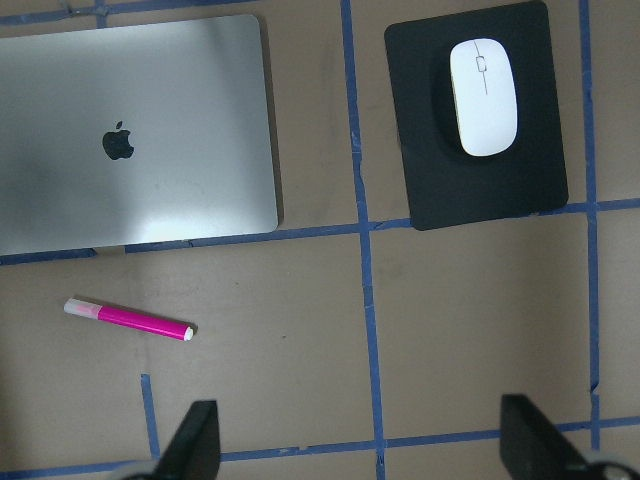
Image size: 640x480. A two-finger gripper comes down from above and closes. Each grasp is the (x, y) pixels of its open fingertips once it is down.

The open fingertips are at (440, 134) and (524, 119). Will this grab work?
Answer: Yes

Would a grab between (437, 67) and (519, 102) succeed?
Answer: Yes

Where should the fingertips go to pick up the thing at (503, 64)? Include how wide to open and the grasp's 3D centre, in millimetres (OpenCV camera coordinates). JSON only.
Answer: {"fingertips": [[439, 106], [518, 92]], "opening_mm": 80, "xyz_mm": [156, -140, 463]}

